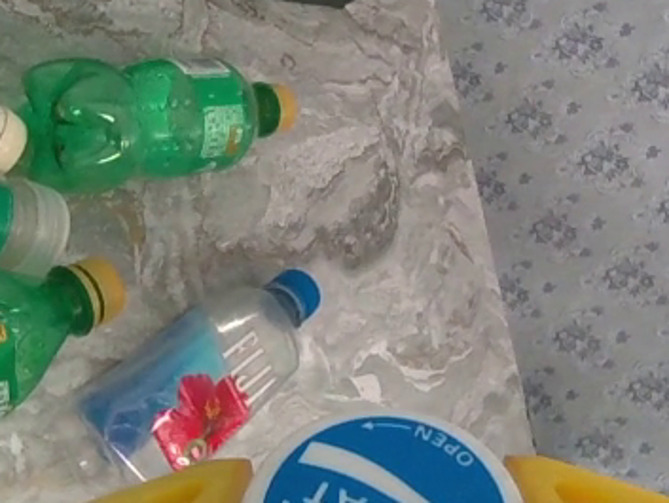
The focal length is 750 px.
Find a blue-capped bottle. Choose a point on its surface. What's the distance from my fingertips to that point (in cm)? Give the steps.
Where the fingertips would meet: at (374, 499), depth ≈ 9.3 cm
Blue-capped bottle: at (188, 390), depth ≈ 33.8 cm
Ahead = object depth − fingertip depth = 33.8 − 9.3 = 24.5 cm
Right of the fingertips ≈ -8.1 cm
Down from the fingertips ≈ 4.3 cm
Straight-line distance = √(ahead² + right² + down²) = √(24.5² + (-8.1)² + 4.3²) = 26.2 cm
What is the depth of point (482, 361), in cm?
66.7
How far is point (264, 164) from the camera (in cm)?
47.9
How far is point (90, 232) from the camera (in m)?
0.371
